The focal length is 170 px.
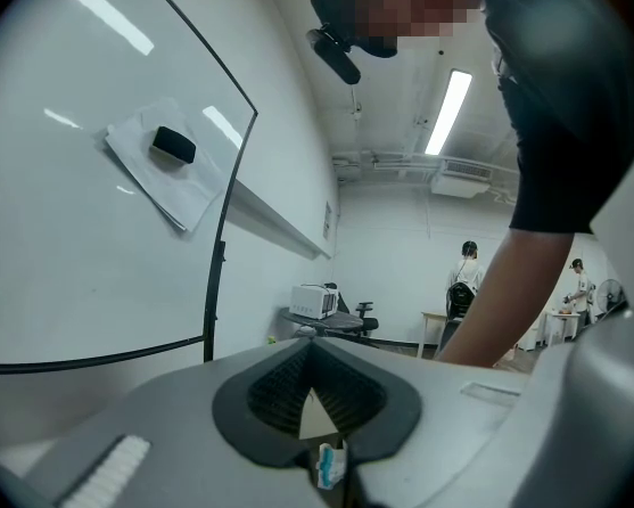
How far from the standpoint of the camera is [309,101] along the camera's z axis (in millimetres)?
1639

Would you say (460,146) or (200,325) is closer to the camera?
(200,325)

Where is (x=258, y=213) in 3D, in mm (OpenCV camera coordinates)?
(-449, -315, 1272)

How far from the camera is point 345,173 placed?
3.66 m

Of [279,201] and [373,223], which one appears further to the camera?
[373,223]

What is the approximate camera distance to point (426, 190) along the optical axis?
3286 millimetres

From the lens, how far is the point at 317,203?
2197mm

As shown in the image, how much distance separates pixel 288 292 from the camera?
6.064 feet

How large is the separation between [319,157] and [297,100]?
0.87 m

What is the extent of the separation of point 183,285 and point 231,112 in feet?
1.98

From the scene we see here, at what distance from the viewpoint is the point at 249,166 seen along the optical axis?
906 millimetres

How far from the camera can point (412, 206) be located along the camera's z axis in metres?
3.33

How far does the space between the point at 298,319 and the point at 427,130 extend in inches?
134.01

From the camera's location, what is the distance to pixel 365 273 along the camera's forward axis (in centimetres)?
341.9

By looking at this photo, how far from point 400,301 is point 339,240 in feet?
5.79

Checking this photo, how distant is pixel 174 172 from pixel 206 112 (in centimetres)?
22.8

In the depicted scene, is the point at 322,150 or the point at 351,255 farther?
the point at 351,255

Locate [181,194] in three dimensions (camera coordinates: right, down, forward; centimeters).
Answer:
(-35.6, -16.0, 37.0)

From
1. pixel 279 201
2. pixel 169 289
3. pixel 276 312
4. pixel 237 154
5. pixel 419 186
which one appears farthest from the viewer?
pixel 419 186

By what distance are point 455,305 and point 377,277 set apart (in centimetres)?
185.0

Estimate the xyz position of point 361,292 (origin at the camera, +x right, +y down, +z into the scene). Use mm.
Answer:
(907, 779, 3391)

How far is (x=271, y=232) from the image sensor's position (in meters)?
1.47

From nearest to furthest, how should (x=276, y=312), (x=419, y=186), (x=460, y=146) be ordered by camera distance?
(x=276, y=312)
(x=460, y=146)
(x=419, y=186)
